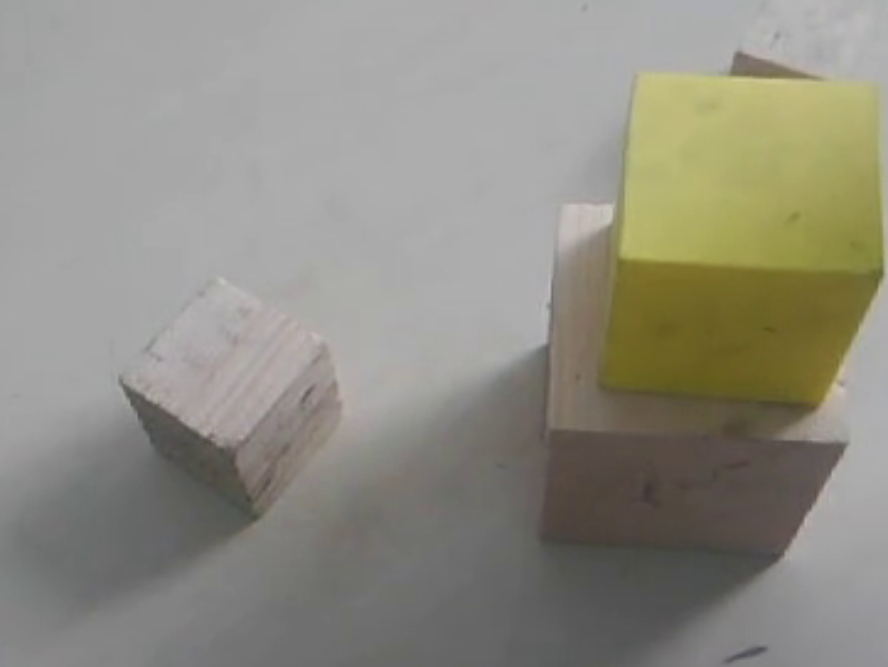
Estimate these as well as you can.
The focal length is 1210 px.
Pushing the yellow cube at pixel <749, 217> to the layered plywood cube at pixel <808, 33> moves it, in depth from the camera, farther
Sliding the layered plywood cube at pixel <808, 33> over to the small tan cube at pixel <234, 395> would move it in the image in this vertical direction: down.
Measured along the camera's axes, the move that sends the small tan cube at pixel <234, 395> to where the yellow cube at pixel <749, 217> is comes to 5.2in right, 1.4in up and 3.8in back.
